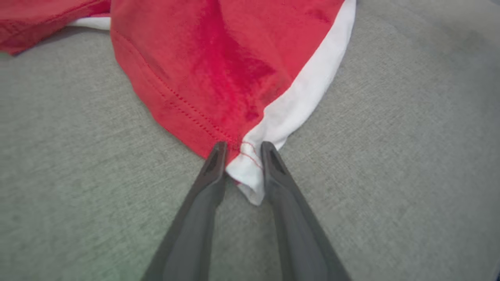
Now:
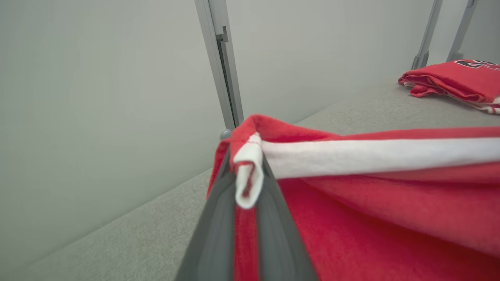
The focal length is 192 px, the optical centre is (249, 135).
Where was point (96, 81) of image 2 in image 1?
out of view
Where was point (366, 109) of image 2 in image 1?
out of view
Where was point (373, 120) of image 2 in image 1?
out of view
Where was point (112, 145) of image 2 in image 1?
out of view
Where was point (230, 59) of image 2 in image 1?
out of view
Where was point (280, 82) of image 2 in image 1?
out of view
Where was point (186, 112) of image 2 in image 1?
out of view
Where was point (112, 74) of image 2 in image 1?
out of view
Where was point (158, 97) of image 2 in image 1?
out of view
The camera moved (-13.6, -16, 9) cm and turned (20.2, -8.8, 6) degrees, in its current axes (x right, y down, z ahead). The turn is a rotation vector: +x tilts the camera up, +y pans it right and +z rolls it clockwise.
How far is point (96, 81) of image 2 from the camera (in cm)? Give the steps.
Same point in image 1: out of view, so can't triangulate
Depth: about 35.9 cm
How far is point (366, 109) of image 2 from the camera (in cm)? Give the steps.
Same point in image 1: out of view, so can't triangulate
Depth: about 33.1 cm
